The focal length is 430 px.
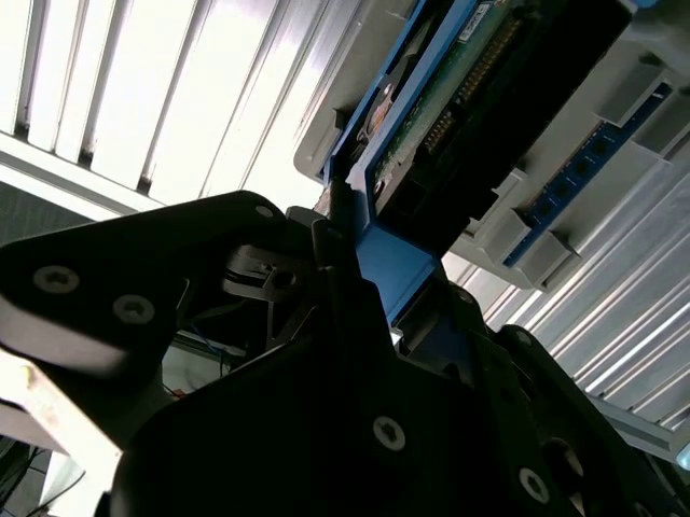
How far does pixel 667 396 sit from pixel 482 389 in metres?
0.432

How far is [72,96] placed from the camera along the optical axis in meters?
0.255

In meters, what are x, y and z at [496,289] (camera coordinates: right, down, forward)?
(0.119, 0.026, 0.331)

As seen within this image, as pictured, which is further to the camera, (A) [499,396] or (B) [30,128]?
(B) [30,128]

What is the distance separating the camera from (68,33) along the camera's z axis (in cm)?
23.7

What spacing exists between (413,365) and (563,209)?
0.719 ft

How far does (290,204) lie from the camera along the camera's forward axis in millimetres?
293

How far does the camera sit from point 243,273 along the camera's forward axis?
0.103m

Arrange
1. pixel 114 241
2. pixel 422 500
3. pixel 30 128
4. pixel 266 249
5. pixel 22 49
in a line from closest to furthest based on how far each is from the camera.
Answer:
pixel 422 500 < pixel 114 241 < pixel 266 249 < pixel 22 49 < pixel 30 128

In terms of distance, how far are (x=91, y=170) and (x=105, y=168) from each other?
10mm

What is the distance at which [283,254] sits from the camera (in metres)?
0.105

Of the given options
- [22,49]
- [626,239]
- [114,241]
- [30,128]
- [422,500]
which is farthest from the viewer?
[626,239]

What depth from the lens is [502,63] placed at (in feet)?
0.315

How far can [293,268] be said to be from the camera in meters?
0.107

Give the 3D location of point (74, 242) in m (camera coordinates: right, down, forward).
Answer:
(-0.049, -0.002, 0.077)

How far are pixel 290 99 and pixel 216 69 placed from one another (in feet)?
0.150

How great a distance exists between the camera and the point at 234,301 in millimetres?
108

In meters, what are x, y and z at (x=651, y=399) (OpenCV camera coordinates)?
(0.290, 0.135, 0.397)

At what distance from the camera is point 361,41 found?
23.6cm

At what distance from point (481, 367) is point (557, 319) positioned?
29.9 cm

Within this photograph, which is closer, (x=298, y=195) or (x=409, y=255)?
(x=409, y=255)

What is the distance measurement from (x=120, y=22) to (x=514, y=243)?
0.883 ft
